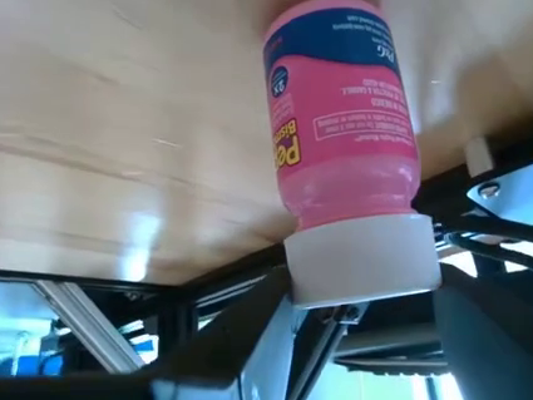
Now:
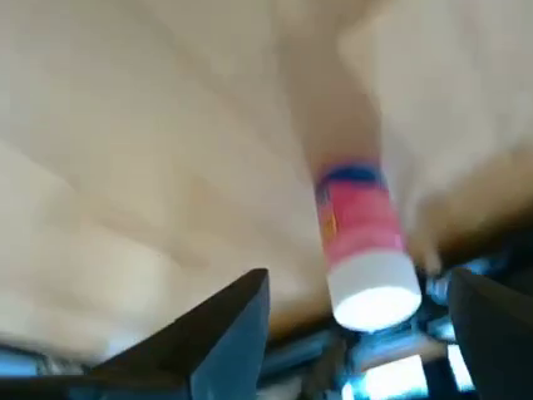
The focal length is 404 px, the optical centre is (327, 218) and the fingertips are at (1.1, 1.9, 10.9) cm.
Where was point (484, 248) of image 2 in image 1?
out of view
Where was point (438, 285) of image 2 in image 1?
[485, 189]
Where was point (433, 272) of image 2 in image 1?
[479, 173]
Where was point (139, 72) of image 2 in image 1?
out of view
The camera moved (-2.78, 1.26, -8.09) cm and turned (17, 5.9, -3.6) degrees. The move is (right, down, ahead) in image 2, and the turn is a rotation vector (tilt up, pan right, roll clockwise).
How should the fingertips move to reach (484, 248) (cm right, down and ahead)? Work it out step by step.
In image 1: out of view, so can't triangulate
Depth ≈ 26.5 cm
Right of the camera = (x - centre x) · depth / focal length = (484 - 327) · 26.5 / 404 = 10.3 cm
Down from the camera = (y - centre y) · depth / focal length = (248 - 218) · 26.5 / 404 = 2.0 cm
Offset = (right, down, depth) - fingertips = (10.3, 2.0, 26.5) - (1.1, 1.9, 10.9) = (9.2, 0.1, 15.6) cm
Would closing now pinch that exact spot? no
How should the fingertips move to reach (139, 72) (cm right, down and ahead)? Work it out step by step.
In image 1: out of view, so can't triangulate
Depth ≈ 15.0 cm
Right of the camera = (x - centre x) · depth / focal length = (139 - 327) · 15.0 / 404 = -7.0 cm
Down from the camera = (y - centre y) · depth / focal length = (72 - 218) · 15.0 / 404 = -5.4 cm
Offset = (right, down, depth) - fingertips = (-7.0, -5.4, 15.0) - (1.1, 1.9, 10.9) = (-8.1, -7.3, 4.1) cm
Would closing now pinch that exact spot? no
